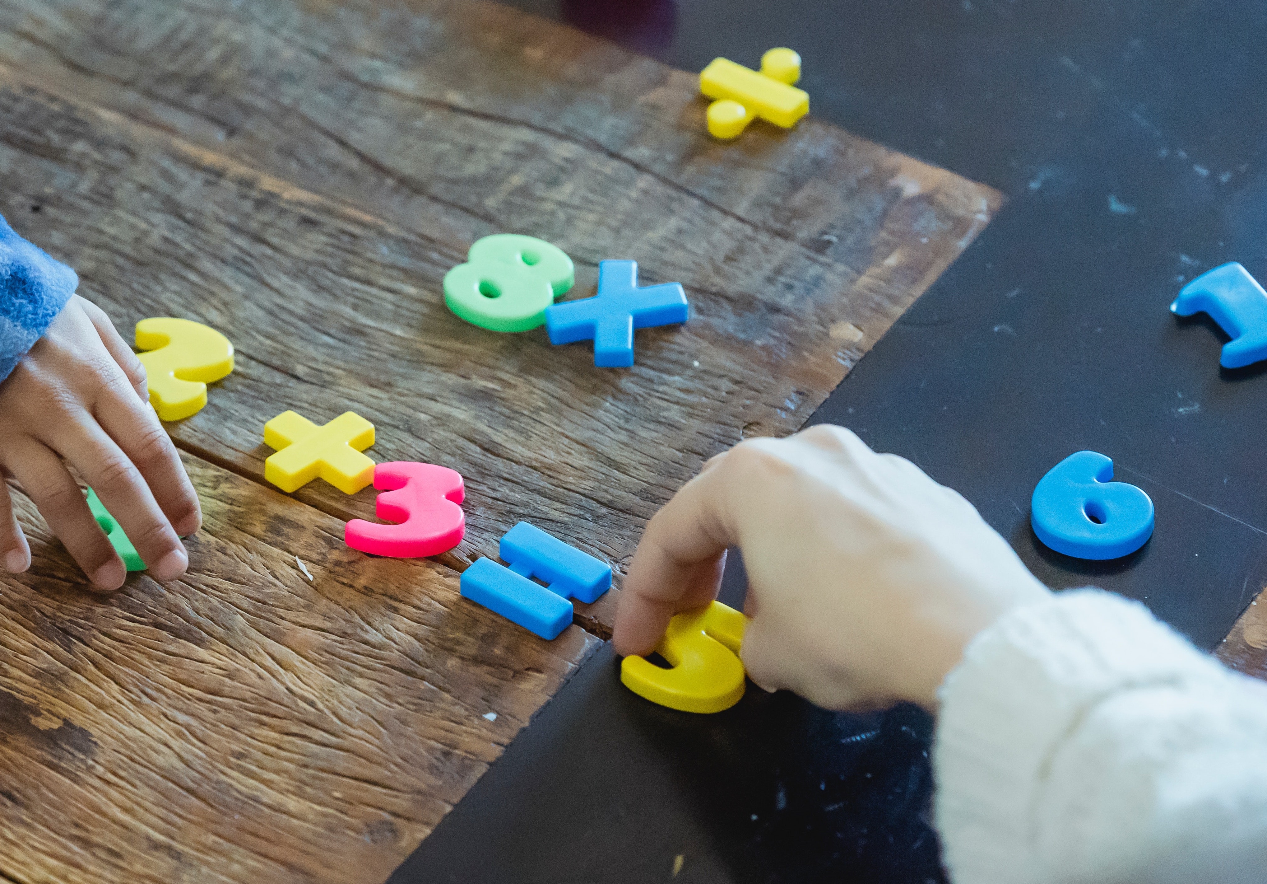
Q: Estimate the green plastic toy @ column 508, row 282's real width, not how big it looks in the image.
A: about 2.6cm
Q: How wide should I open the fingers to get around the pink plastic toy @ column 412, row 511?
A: about 2.4cm
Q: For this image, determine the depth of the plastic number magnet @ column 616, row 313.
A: about 45.2cm
